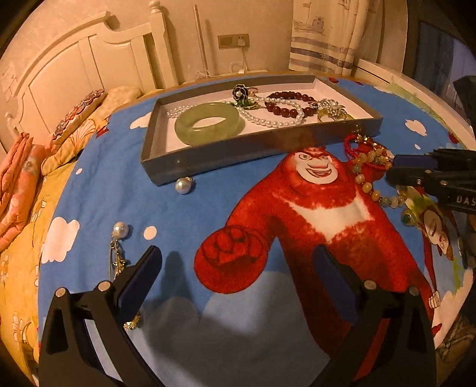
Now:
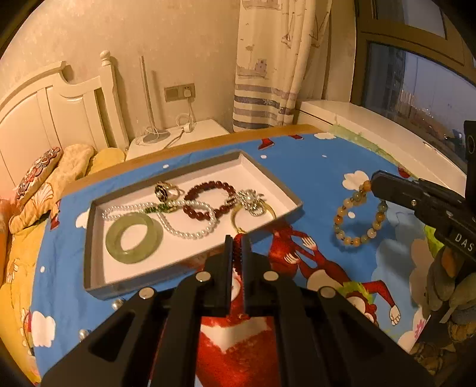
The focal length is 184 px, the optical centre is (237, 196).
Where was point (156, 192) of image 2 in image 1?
[235, 92]
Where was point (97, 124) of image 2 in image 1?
[146, 67]
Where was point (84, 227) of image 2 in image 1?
[142, 125]
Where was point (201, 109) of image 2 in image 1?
[254, 60]
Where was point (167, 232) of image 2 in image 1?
[249, 122]
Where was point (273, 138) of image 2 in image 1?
[338, 79]
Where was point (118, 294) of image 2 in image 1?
[185, 175]
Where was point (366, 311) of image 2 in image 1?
[443, 228]
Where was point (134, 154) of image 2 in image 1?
hidden
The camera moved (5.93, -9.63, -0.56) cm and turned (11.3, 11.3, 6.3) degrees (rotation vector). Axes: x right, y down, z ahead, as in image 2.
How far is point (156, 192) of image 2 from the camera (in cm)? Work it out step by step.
Match in image 1: (235, 92)
Lens distortion: too large to triangulate
Estimated depth ≈ 27.2 cm
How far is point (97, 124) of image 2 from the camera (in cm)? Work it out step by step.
Match in image 1: (146, 67)
Lens distortion: too large to triangulate
Estimated depth ≈ 73.6 cm
